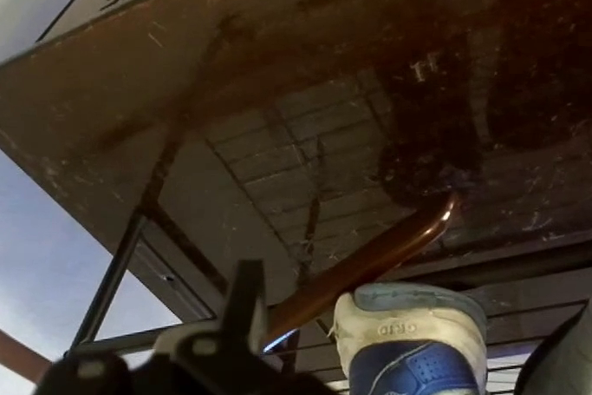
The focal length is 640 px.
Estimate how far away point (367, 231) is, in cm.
57.4
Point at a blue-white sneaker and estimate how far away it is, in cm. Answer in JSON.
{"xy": [409, 325], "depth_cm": 34.2}
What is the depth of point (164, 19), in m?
0.438
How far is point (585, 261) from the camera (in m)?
0.345
